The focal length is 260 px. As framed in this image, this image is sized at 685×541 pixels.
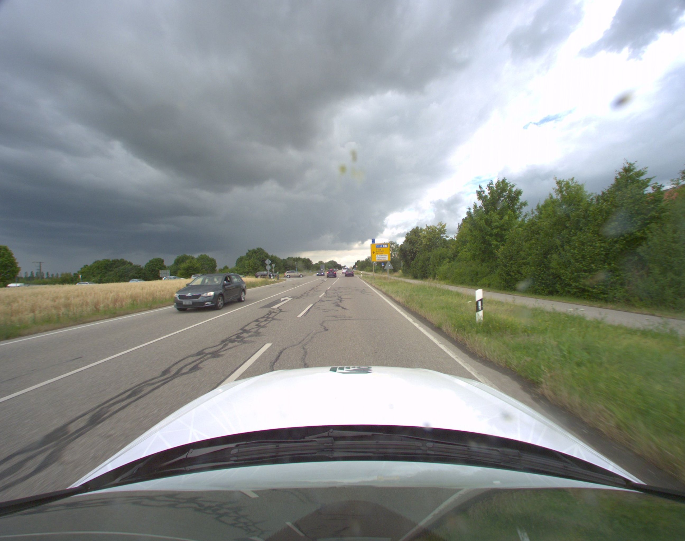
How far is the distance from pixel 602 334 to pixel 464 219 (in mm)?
19302

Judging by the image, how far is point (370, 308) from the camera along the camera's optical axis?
9.88 m

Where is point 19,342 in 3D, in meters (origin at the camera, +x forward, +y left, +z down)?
(6.02, 7.70, 1.70)

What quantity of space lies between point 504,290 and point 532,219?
673 cm

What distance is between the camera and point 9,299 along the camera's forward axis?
27.8 feet

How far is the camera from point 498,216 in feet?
61.3

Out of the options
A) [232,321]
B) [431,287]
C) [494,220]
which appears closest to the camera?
[232,321]

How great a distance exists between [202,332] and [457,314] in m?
6.44

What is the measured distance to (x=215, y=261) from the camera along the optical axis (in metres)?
79.7

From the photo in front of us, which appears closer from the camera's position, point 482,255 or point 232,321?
point 232,321

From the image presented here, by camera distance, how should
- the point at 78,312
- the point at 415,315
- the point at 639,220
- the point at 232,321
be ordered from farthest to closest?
the point at 639,220 > the point at 78,312 > the point at 415,315 > the point at 232,321

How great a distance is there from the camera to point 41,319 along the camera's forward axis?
25.7 ft

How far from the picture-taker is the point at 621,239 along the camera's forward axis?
1019cm

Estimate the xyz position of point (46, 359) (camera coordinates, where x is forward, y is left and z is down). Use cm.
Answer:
(466, 546, 162)

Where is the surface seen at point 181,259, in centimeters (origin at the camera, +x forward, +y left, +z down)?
(7891, 5094, -282)

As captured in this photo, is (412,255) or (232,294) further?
(412,255)

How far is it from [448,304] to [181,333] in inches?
296

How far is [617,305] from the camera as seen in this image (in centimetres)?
886

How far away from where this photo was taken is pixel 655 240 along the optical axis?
27.4 feet

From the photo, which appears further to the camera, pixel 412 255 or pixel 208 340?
pixel 412 255

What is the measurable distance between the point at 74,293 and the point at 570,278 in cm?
2103

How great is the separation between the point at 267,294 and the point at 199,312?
6.82m

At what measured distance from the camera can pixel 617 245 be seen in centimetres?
965
